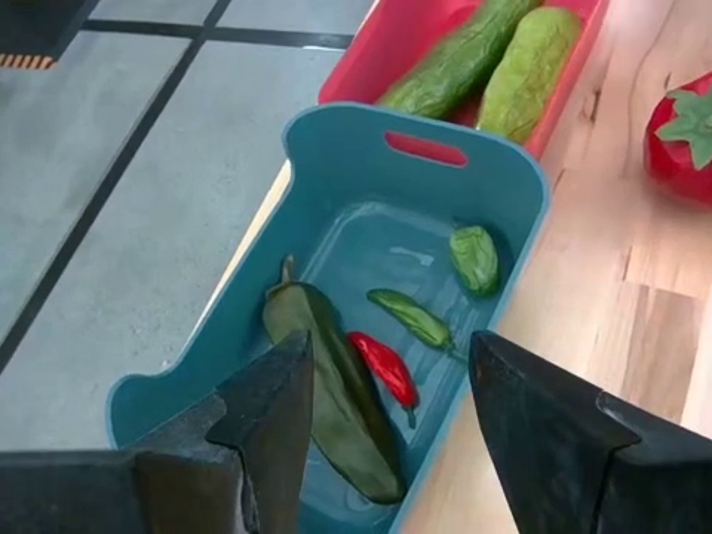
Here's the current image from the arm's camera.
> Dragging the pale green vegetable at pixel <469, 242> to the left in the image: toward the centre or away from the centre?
Toward the centre
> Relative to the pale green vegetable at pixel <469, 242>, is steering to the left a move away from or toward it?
Away from
